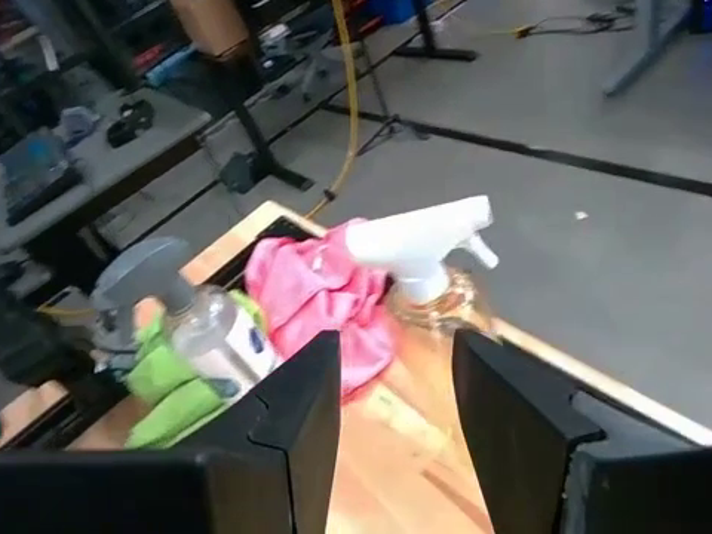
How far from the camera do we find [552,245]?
5.896 ft

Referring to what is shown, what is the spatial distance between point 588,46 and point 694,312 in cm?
197.1

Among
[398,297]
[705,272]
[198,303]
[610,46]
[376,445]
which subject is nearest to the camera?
[398,297]

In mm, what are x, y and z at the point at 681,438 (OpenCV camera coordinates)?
(267, 141, 392)

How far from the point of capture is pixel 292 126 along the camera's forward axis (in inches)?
133.30

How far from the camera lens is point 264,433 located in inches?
2.44

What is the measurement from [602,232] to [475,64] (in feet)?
5.886

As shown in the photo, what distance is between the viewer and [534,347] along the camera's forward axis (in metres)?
0.498

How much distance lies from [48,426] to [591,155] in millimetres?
2144

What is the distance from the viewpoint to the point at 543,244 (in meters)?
1.822

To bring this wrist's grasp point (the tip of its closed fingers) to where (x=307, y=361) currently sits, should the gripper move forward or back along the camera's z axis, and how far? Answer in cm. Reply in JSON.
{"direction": "back", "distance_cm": 2.2}

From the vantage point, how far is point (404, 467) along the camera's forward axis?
0.472m

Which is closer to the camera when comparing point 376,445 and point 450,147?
point 376,445

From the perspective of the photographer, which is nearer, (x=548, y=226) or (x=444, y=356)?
(x=444, y=356)

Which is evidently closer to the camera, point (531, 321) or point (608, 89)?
point (531, 321)

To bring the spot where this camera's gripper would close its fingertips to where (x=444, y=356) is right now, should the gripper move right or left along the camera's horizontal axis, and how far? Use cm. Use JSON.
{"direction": "right", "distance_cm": 5.0}

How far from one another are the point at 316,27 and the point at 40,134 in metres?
2.774

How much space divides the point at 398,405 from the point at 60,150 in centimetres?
96.2

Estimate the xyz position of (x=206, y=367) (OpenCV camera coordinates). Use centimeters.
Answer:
(-13.6, 9.1, 44.0)

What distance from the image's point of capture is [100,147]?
3.565ft

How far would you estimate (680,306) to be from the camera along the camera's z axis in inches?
56.94

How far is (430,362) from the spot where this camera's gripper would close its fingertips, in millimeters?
245

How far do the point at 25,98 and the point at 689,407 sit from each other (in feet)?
12.246

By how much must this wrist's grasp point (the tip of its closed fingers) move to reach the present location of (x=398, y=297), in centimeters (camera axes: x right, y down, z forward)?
(1.8, 0.2, 22.0)

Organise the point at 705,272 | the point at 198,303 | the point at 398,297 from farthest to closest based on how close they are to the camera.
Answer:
the point at 705,272
the point at 198,303
the point at 398,297

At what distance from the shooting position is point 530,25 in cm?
323.5

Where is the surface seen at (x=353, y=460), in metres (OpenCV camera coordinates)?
(-0.002, 0.199, 0.496)
